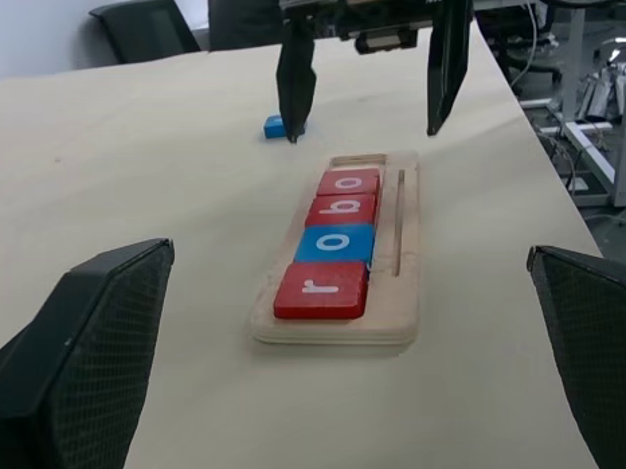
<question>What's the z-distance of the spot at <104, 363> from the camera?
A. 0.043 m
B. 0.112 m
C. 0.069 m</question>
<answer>C.</answer>
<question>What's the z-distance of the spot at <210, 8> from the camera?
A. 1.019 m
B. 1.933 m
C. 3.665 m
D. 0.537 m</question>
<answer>A.</answer>
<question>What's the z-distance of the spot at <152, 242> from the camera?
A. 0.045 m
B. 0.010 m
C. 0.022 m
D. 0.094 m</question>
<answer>D.</answer>
